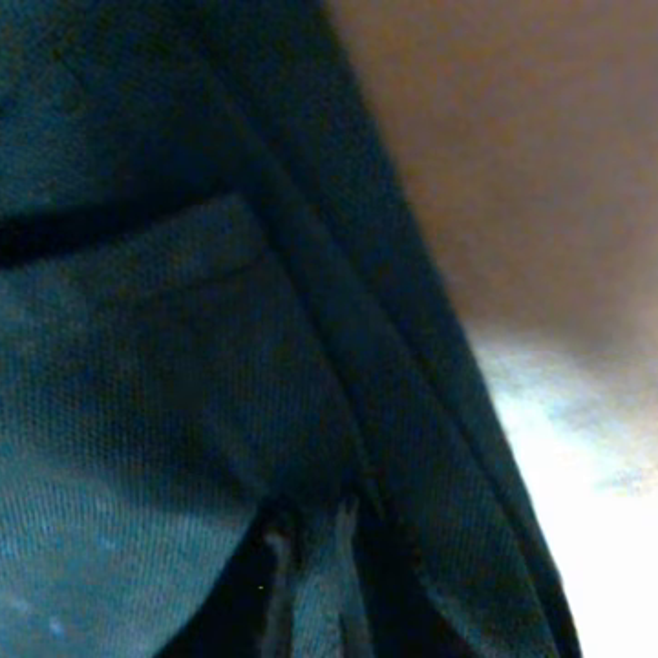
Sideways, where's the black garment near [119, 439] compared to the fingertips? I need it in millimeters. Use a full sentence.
The side-to-side move that centers the gripper on the black garment near [119, 439] is 28 mm to the left.
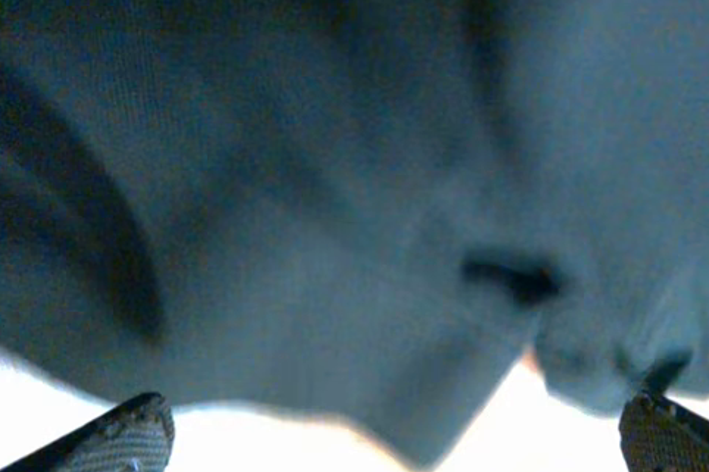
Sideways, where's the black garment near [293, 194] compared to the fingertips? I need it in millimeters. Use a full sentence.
The side-to-side move that centers the gripper on the black garment near [293, 194] is 27 mm to the left.
